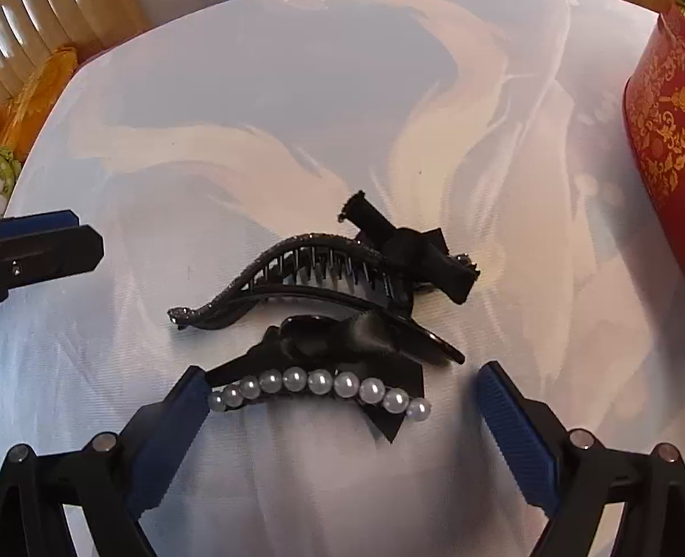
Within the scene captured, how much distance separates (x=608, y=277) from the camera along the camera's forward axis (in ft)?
0.394

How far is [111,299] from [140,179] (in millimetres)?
77

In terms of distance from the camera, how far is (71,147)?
0.745 ft

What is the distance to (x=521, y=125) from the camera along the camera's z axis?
0.501 ft

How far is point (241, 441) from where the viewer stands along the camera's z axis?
125 millimetres

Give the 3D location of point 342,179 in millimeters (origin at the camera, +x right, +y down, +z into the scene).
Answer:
(0, -46, 158)

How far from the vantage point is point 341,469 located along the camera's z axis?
0.115m

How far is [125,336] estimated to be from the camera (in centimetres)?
15.0

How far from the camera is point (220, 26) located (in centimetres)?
24.1

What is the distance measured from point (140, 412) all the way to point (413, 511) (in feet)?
0.321

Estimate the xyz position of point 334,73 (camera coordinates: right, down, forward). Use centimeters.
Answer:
(-0.5, -12.3, 18.6)

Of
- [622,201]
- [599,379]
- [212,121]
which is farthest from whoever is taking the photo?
[212,121]

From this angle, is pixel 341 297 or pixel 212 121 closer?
pixel 341 297

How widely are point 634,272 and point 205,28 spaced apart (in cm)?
36.7

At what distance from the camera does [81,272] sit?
0.112 meters

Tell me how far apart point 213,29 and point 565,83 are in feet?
0.935

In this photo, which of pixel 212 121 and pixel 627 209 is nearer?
pixel 627 209
